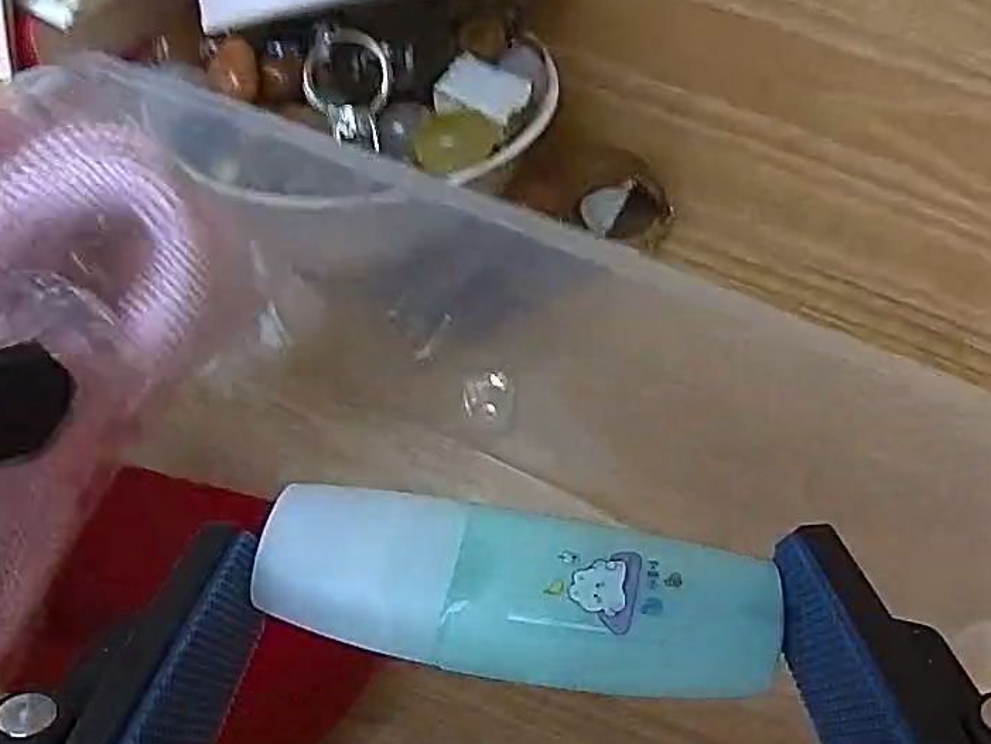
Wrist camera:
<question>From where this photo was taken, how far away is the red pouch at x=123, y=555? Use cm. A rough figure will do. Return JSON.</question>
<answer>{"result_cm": 16}</answer>
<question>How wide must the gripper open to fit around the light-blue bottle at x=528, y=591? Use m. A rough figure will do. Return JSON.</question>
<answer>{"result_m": 0.02}</answer>
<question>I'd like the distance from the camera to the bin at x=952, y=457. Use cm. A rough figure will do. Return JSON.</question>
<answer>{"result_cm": 14}</answer>
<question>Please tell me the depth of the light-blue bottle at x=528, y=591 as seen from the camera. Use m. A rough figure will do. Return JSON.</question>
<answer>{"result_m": 0.11}</answer>
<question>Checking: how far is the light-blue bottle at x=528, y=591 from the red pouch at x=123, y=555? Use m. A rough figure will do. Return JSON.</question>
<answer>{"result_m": 0.10}</answer>
